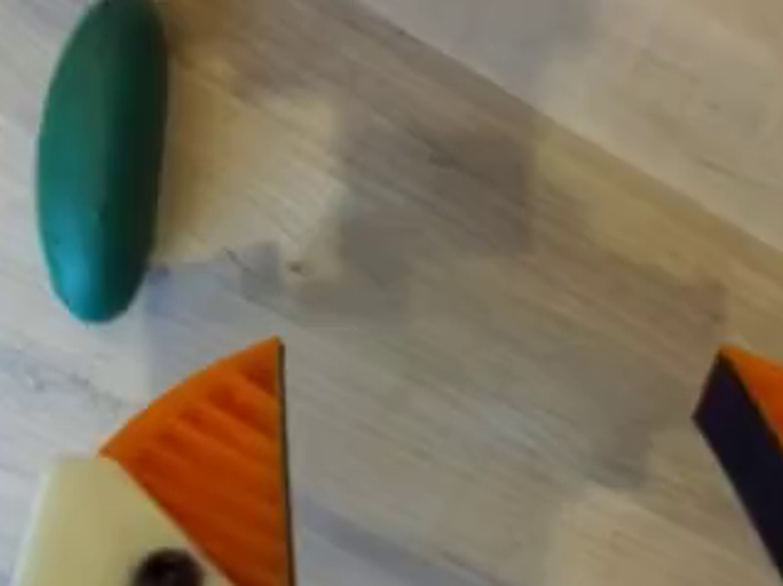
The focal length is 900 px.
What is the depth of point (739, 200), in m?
0.284
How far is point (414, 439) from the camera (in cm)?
30.0
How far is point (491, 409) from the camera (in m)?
0.297
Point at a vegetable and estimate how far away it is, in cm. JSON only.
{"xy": [99, 153], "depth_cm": 25.3}
